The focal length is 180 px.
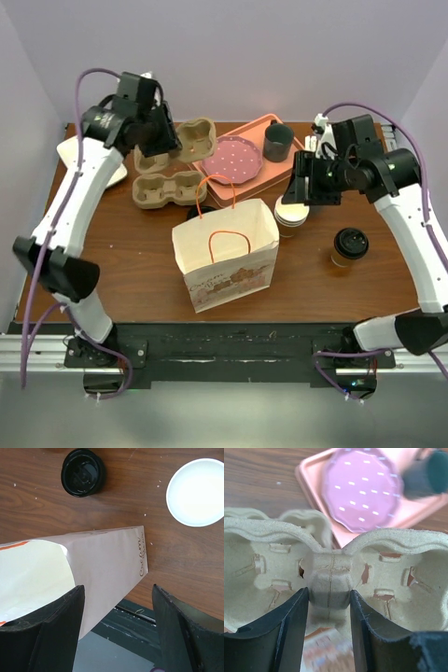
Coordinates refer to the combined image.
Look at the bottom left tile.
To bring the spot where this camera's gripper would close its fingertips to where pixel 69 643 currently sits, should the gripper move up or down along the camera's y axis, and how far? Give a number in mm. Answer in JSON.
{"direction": "down", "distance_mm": 26}

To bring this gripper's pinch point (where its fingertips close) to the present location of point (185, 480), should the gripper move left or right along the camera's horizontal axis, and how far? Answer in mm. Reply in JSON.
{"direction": "right", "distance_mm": 98}

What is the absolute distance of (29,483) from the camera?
527 mm

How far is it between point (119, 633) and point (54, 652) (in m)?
0.467

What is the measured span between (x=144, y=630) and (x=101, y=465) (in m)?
0.409

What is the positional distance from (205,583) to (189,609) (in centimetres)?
33.8

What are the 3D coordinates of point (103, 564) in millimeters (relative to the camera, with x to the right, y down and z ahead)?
(-11, 6, 247)

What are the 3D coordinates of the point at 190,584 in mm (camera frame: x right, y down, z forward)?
(175, 55, 398)

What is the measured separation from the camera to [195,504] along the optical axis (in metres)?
0.252

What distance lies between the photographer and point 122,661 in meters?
0.531

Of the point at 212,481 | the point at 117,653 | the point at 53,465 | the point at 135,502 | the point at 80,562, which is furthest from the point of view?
the point at 117,653

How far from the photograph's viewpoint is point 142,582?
17.67 inches

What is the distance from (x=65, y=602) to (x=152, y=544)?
34.1cm

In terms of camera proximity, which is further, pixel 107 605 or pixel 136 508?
pixel 136 508

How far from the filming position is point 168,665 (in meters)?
0.094

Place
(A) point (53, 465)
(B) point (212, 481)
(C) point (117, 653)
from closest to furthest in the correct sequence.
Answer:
(B) point (212, 481) < (A) point (53, 465) < (C) point (117, 653)

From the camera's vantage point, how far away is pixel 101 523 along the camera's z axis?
1.500ft

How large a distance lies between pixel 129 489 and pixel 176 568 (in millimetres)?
204

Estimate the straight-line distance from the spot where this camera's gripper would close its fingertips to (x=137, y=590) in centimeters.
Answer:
32.2

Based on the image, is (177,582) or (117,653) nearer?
(177,582)

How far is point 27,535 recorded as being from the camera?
1.909 ft

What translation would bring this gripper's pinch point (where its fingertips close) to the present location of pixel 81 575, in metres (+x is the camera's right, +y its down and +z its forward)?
(-0.037, -0.003, 0.049)

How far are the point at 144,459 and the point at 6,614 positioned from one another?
39.0 centimetres

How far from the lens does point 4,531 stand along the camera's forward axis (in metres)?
0.627

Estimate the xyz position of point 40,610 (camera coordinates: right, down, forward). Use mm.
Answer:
(-35, 25, 92)

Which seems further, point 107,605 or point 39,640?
point 107,605

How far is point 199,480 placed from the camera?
0.800ft
